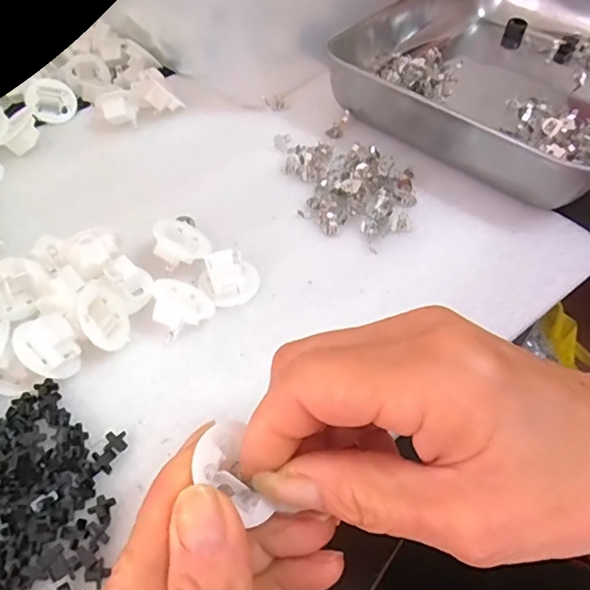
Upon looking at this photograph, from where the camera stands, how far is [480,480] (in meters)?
0.135

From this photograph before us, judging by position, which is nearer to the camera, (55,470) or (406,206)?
(55,470)

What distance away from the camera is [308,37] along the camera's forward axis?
0.411 m

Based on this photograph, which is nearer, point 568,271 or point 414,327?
point 414,327

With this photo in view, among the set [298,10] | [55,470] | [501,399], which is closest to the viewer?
[501,399]

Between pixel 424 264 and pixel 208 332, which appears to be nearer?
pixel 208 332

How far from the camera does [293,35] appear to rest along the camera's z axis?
16.13 inches

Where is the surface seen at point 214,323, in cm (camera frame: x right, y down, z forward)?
(-4.1, 1.5, 26.5)

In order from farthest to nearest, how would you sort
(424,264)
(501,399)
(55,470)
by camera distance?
(424,264) → (55,470) → (501,399)

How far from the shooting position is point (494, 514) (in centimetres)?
13.2

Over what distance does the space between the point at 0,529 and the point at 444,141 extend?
30.2 centimetres

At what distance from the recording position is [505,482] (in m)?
0.132

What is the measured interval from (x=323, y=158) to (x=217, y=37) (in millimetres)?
154

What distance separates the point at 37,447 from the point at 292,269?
15.1 cm

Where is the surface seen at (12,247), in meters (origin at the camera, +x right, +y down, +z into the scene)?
(-0.163, -0.028, 0.294)

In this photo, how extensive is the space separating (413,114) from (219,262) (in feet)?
0.506

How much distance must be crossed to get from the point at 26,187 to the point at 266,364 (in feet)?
0.650

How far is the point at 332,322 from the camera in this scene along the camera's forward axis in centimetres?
26.5

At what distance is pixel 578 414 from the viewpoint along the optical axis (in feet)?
0.448

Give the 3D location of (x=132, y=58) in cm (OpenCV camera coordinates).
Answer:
(-12.8, -18.6, 40.1)

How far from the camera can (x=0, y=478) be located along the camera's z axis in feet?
0.688

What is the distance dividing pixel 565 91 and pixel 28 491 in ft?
1.634

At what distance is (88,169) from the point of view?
33.2 cm
